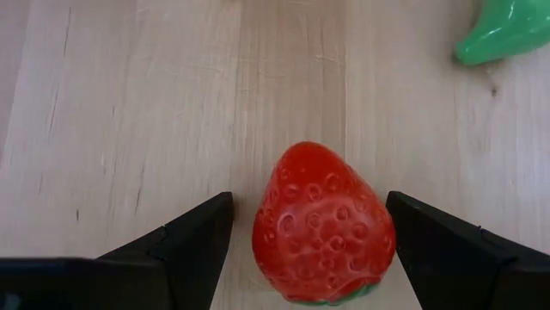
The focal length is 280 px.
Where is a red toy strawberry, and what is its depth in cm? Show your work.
Location: (323, 235)
Endpoints: (269, 184), (372, 287)
Apparent size = √((372 - 269)² + (287 - 184)²) = 146 px
Real size ≈ 3.9 cm
Depth = focal length × real size / apparent size = 280 × 3.9 / 146 = 7.5 cm
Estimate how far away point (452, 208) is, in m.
0.114
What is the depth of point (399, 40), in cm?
12.5
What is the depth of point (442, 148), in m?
0.118
